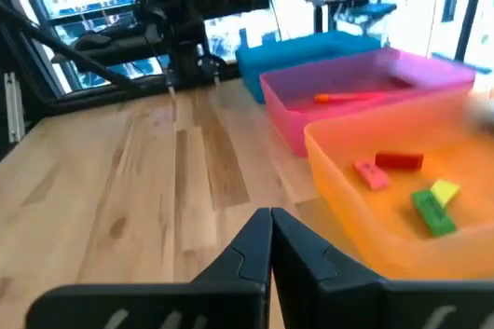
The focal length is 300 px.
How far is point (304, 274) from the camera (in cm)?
6.5
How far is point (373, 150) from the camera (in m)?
0.374
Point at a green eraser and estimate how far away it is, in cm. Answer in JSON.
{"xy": [434, 214], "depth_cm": 27.3}
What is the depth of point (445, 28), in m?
3.165
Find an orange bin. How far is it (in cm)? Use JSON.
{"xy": [477, 157], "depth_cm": 34.9}
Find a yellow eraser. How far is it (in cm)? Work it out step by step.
Location: (445, 189)
Edges: (436, 181), (452, 198)
Apparent size = sqrt((452 - 436)^2 + (198 - 181)^2) = 23 px
Actual size ≈ 2.3 cm
Depth = focal length * actual size / apparent size = 300 * 2.3 / 23 = 30.0 cm
